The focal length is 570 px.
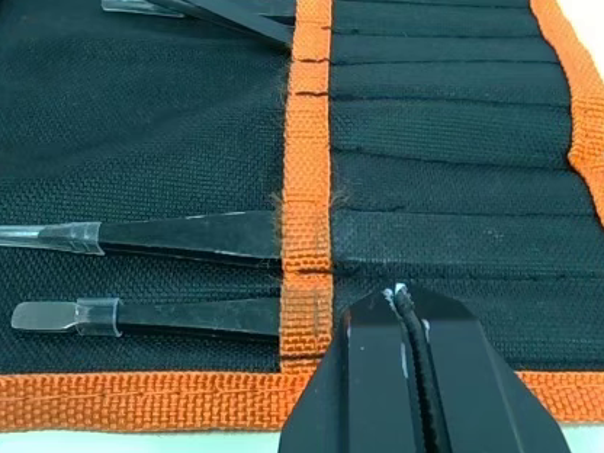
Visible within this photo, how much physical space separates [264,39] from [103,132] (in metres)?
0.049

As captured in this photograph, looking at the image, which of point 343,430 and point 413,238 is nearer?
point 343,430

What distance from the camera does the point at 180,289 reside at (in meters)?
0.112

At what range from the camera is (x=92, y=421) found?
98 mm

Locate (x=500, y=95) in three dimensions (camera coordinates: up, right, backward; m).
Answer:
(0.033, 0.050, -0.142)

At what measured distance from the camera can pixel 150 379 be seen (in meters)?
0.102

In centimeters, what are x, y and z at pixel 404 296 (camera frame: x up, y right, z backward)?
(-1.1, 1.6, -9.0)

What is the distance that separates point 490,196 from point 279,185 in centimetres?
4.8

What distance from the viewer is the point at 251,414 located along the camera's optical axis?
98mm

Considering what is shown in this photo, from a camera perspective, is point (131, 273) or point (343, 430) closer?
point (343, 430)

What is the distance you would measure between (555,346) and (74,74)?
0.134 m

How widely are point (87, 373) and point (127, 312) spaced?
0.50 inches

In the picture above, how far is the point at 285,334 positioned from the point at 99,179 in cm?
5.3

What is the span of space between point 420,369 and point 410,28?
4.98 inches

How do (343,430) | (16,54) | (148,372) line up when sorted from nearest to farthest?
(343,430), (148,372), (16,54)

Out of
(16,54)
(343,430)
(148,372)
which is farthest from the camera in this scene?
(16,54)

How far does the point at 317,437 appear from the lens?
6.2 cm

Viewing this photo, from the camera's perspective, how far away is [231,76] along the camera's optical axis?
5.95 inches

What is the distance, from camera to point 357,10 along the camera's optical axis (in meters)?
0.173

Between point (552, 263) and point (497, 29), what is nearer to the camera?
point (552, 263)

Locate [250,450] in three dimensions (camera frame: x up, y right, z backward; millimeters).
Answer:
(-39, -9, -96)

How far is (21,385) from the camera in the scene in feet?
0.332

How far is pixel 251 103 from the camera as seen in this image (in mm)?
141
